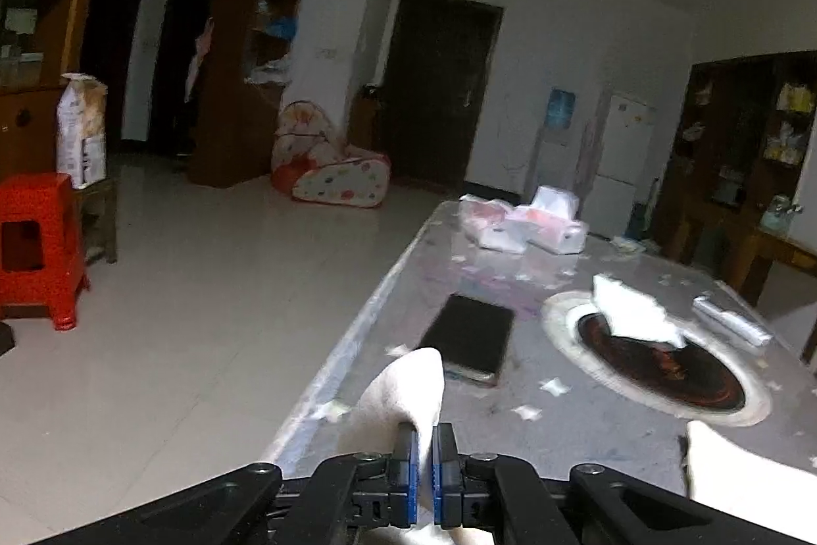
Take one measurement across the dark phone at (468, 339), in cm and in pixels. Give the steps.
Actual size ≈ 7.7 cm
Edge pixels: (428, 328), (506, 350)
Apparent size = √((506 − 428)² + (350 − 328)²) = 81 px
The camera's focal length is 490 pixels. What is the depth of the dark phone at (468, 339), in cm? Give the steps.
Distance from the camera = focal length × actual size / apparent size = 490 × 7.7 / 81 = 46.6 cm
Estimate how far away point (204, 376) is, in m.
1.388
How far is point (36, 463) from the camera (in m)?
0.878
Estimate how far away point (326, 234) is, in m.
2.813
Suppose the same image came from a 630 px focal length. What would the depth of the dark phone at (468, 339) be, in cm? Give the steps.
Distance from the camera = focal length × actual size / apparent size = 630 × 7.7 / 81 = 59.9 cm
